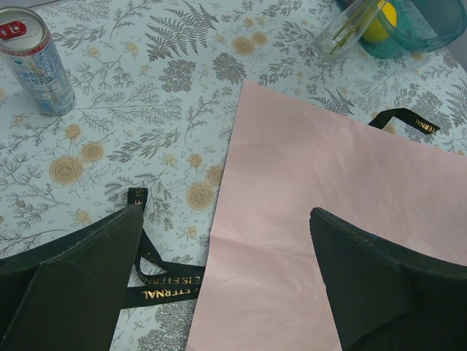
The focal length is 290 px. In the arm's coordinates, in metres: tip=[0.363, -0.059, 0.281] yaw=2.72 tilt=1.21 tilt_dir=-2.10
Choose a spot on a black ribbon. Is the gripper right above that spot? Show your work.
Black ribbon: pixel (179, 284)
Where the gripper would land: (172, 249)
Gap right in the picture ≈ 0.010 m
Gap up in the picture ≈ -0.045 m
Picture right, in the arm's axes = (cos(yaw), sin(yaw)) = (cos(2.72), sin(2.72)) = (-0.912, 0.409)
Picture up, in the arm's axes = (-sin(yaw), cos(yaw)) = (-0.409, -0.912)
Move = gap right · picture right + gap up · picture up = 0.010 · (-0.912, 0.409) + (-0.045) · (-0.409, -0.912) = (0.009, 0.045) m
New position = tip + move = (0.363, -0.059) + (0.009, 0.045) = (0.372, -0.014) m
Length of the move = √(0.009² + 0.045²) = 0.046 m
Lined up (within 0.02 m)? 0.046 ≥ 0.02, so no
